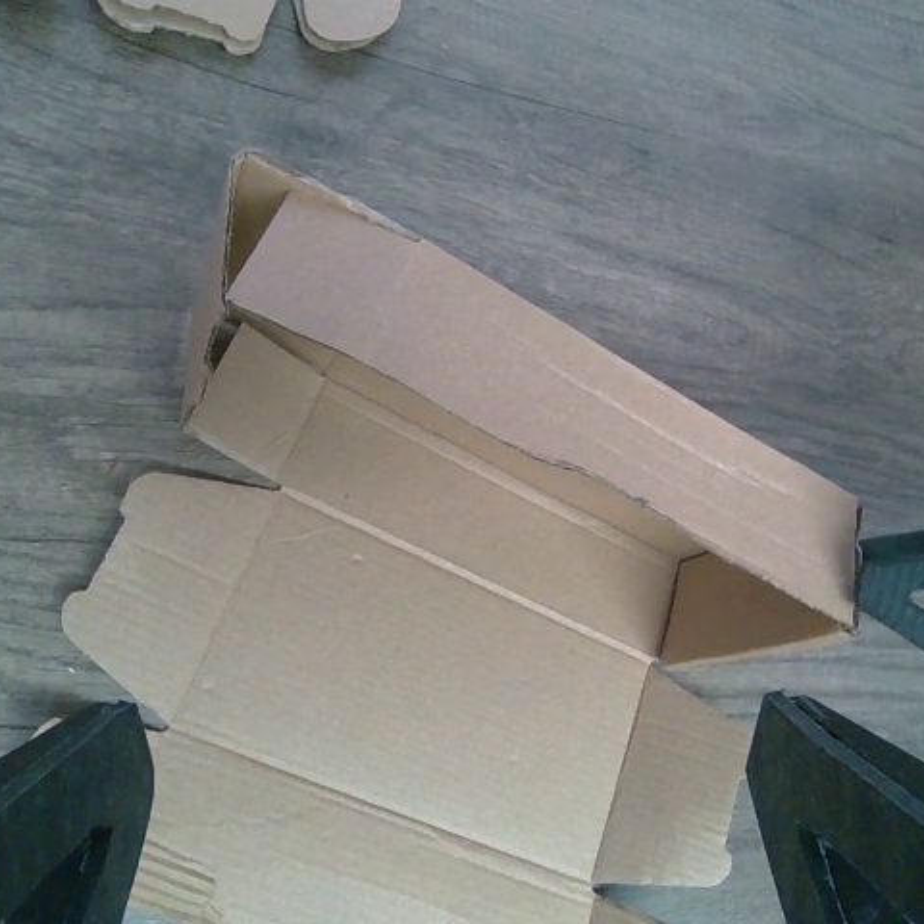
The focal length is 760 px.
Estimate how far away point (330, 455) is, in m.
0.29
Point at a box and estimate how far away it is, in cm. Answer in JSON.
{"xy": [397, 653], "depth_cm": 28.4}
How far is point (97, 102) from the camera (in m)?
0.29
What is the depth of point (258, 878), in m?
0.25
